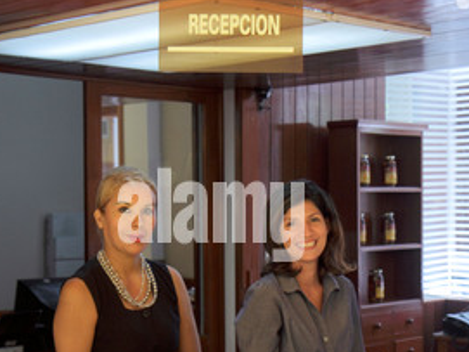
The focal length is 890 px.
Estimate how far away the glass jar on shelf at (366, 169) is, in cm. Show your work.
Edge pixels: (365, 153), (365, 185)
Physical span: about 20.9 cm
Span in the image = 185 - 153 = 32 px
Distance = focal length * physical span / span in the image = 890 * 20.9 / 32 = 581.3 cm
